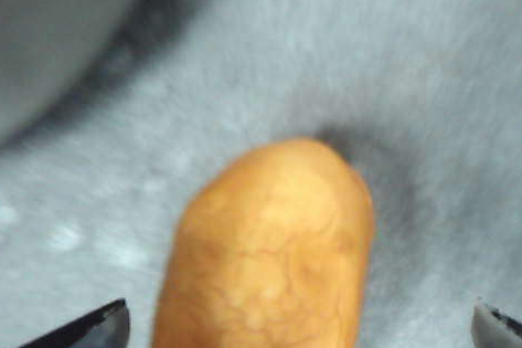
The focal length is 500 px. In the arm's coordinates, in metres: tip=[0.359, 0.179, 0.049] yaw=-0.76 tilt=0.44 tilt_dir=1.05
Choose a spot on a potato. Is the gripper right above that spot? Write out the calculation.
Potato: pixel (263, 307)
Spot straight below the gripper: (310, 313)
Offset right in the picture ≈ -0.008 m
Offset up in the picture ≈ 0.004 m
Picture right, in the arm's axes = (cos(yaw), sin(yaw)) = (cos(-0.76), sin(-0.76)) = (0.725, -0.689)
Picture up, in the arm's axes = (-sin(yaw), cos(yaw)) = (0.689, 0.725)
Move = offset right × picture right + offset up × picture up = -0.008 × (0.725, -0.689) + 0.004 × (0.689, 0.725) = (-0.003, 0.008) m
New position = tip + move = (0.359, 0.179) + (-0.003, 0.008) = (0.356, 0.187) m
Distance to move = √((-0.003)² + 0.008²) = 0.009 m
Lined up (within 0.02 m)? 0.009 < 0.02, so yes
